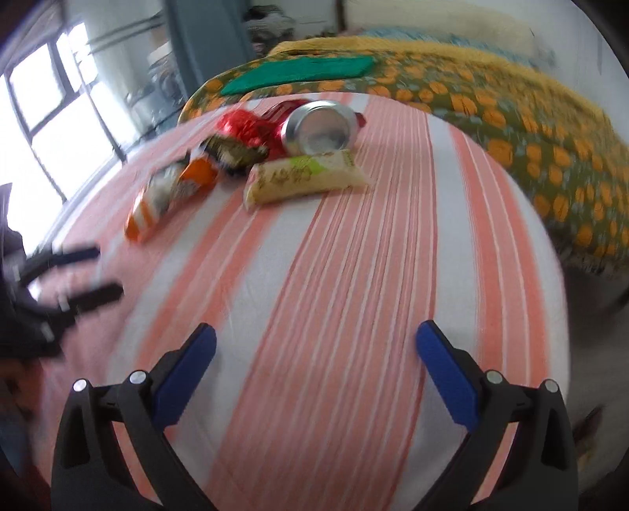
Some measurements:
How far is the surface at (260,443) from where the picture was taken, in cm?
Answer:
8.9 centimeters
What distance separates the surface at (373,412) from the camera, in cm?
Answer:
9.1 centimeters
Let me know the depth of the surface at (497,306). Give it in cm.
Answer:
10.7 centimeters
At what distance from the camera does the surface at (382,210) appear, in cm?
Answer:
16.2 centimeters
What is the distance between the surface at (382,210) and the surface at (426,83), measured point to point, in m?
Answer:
0.348 meters
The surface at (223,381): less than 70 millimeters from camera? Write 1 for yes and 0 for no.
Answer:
0
